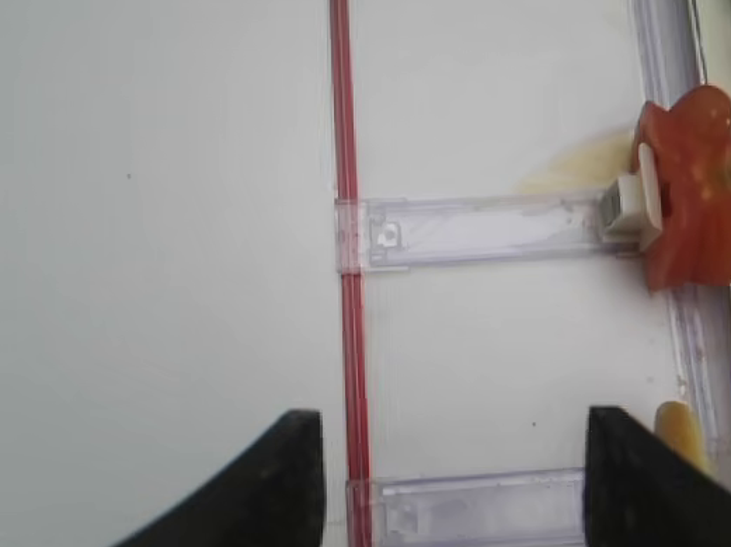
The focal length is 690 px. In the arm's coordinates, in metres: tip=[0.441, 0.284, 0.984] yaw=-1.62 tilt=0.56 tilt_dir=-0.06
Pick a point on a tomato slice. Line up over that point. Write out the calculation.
Tomato slice: pixel (709, 243)
Spot straight below the gripper: (448, 437)
Gap right in the image ~ 0.114 m
Gap up in the image ~ 0.083 m
Image right, in the arm's axes = (cos(yaw), sin(yaw)) = (cos(-1.62), sin(-1.62)) = (-0.049, -0.999)
Image up, in the arm's axes = (-sin(yaw), cos(yaw)) = (0.999, -0.049)
Move = gap right * image right + gap up * image up = 0.114 * (-0.049, -0.999) + 0.083 * (0.999, -0.049) = (0.077, -0.118) m
Goal = tip + move = (0.441, 0.284) + (0.077, -0.118) = (0.518, 0.166) m
Distance to move = sqrt(0.077**2 + (-0.118)**2) = 0.141 m
Lined up already (within 0.02 m)? 0.141 >= 0.02, so no
